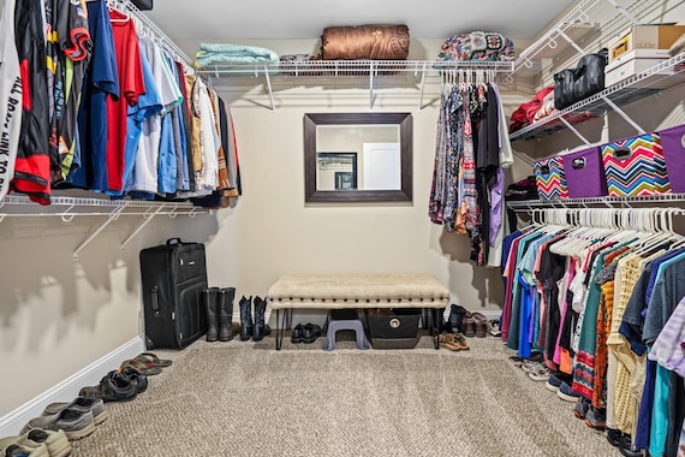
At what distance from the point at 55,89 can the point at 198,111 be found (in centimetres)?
93

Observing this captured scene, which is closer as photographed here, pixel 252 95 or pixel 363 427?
pixel 363 427

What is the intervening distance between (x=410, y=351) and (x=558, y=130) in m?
1.94

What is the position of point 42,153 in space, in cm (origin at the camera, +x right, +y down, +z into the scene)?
(-91, -23, 107)

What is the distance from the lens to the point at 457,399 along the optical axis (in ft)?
5.91

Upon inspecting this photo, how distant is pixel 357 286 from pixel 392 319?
322mm

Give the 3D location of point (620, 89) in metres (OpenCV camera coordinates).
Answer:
(1.29, -0.65, 1.57)

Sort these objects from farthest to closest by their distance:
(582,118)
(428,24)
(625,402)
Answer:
1. (428,24)
2. (582,118)
3. (625,402)

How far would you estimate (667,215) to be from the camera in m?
1.43

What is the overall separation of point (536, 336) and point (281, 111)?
242cm

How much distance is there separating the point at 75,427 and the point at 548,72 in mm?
3667

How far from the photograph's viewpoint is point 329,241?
2924mm

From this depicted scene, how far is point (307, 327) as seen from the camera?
8.88 feet

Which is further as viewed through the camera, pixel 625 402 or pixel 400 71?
pixel 400 71

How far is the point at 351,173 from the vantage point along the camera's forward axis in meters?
2.86

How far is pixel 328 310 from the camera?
285cm

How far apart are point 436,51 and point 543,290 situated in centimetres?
205

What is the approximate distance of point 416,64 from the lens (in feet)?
8.72

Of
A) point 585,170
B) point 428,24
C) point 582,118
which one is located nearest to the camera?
point 585,170

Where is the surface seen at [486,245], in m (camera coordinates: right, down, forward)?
(1.02, 0.12, 2.46)

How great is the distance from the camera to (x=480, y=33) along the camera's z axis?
8.40ft

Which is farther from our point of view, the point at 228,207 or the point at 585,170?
the point at 228,207

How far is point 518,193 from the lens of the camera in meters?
2.54
